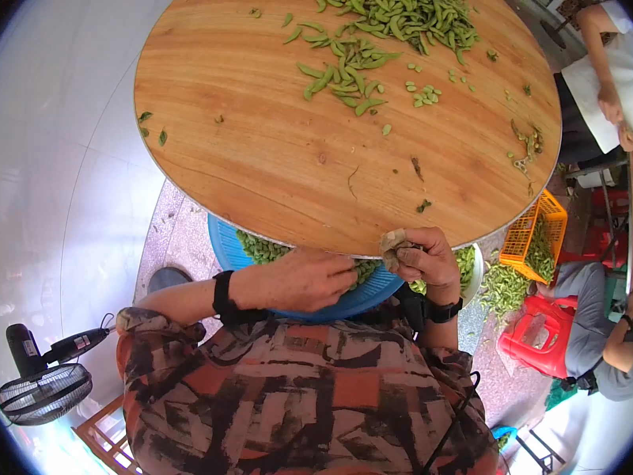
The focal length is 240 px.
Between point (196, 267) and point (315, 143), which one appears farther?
point (196, 267)

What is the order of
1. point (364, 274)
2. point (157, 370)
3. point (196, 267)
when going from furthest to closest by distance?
1. point (196, 267)
2. point (364, 274)
3. point (157, 370)

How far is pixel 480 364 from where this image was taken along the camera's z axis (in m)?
1.081

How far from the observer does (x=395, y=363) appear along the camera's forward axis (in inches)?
10.43

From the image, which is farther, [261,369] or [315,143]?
[315,143]

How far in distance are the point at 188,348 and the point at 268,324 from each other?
125 millimetres

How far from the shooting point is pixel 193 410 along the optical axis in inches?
7.01

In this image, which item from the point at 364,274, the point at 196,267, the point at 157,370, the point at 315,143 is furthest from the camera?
the point at 196,267

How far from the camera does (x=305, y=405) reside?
0.208 m

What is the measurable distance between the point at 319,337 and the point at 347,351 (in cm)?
4.1

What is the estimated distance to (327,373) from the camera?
256mm

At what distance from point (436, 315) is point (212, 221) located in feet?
1.376

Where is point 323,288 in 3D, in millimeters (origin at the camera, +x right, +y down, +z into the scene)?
(8, 61, 284)

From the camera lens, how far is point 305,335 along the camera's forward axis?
0.996 ft

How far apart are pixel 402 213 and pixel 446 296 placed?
0.482 feet

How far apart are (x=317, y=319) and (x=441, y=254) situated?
205mm

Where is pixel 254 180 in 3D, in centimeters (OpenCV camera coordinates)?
(-9.5, -8.6, 35.5)

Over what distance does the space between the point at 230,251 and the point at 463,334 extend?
4.107ft

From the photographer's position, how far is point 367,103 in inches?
13.22

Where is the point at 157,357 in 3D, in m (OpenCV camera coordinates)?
(-0.191, 0.147, 0.219)

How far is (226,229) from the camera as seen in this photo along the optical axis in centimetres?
45.5

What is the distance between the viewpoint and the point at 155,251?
116.9cm
